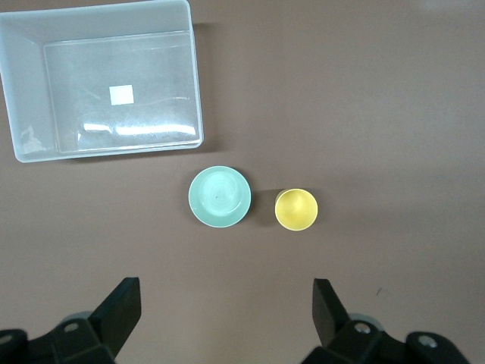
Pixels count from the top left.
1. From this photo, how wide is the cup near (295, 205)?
8.2 cm.
